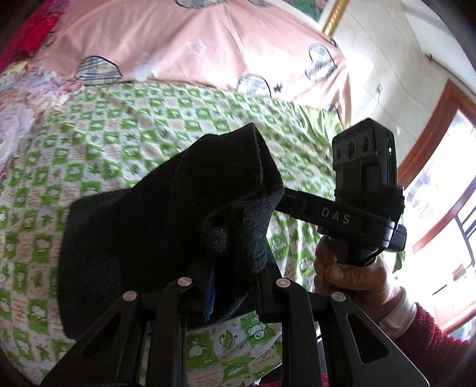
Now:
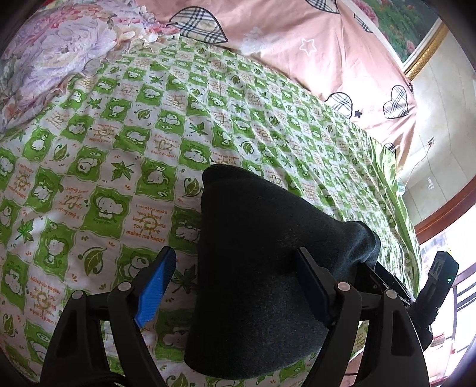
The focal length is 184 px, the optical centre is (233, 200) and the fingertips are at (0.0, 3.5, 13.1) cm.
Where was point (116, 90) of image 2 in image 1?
[39, 160]
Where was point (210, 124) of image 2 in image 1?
[100, 162]
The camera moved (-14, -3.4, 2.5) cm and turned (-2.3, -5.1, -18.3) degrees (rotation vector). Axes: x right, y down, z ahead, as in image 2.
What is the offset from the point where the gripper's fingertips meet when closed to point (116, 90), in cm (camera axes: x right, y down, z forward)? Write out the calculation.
Match in image 1: (39, 160)
Lens distortion: too large to triangulate
Depth: about 19.3 cm
Right of the camera: about -17.3 cm
Down from the camera: about -16.2 cm
From the fingertips = (right, down, depth) - fingertips = (-17.3, -16.2, 19.3) - (0.0, 3.5, 13.1) = (-17.3, -19.7, 6.2) cm
Between the fingers? no
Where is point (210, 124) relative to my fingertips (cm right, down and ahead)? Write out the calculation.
Match in image 1: (100, 162)
Lens distortion: too large to triangulate
Depth: about 24.1 cm
Right of the camera: about -3.3 cm
Down from the camera: about -10.7 cm
From the fingertips = (right, down, depth) - fingertips = (-3.3, -10.7, 24.1) - (0.0, 3.5, 13.1) = (-3.3, -14.2, 11.0) cm
Between the fingers? no
